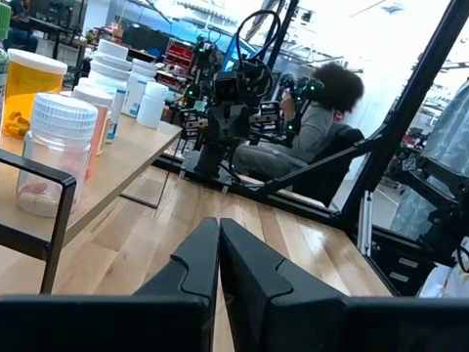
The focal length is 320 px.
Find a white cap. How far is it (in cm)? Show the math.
Position in the image: (63, 115)
Endpoints: (33, 110), (94, 124)
Size in the image = √((94 - 33)² + (124 - 110)²) = 63 px
True size ≈ 3.2 cm
Distance = focal length × true size / size in the image = 320 × 3.2 / 63 = 16.3 cm
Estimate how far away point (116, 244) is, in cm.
43.5
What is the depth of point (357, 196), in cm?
75.1
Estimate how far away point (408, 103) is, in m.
0.668
